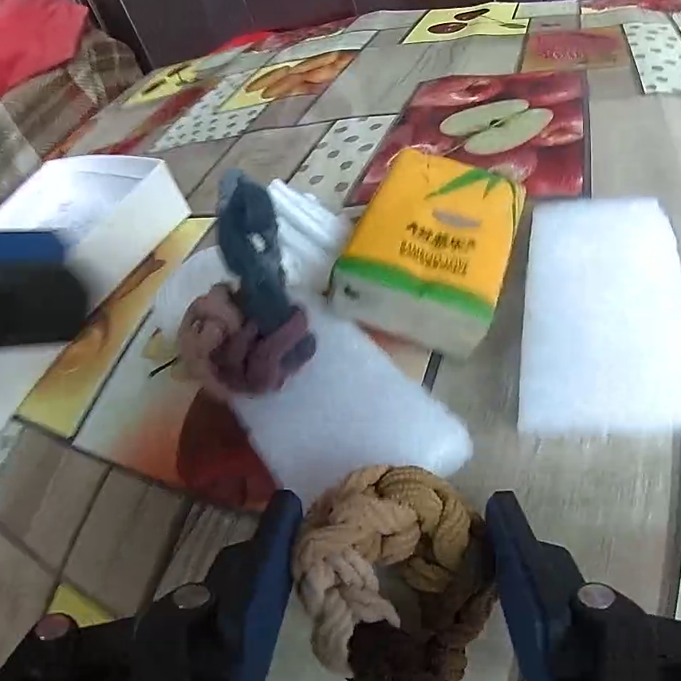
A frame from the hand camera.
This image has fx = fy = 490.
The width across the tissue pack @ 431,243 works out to 0.054 m.
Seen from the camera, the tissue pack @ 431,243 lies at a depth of 0.157 m.
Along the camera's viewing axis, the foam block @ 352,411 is 0.141 m out.
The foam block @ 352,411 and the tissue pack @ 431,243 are 0.061 m apart.
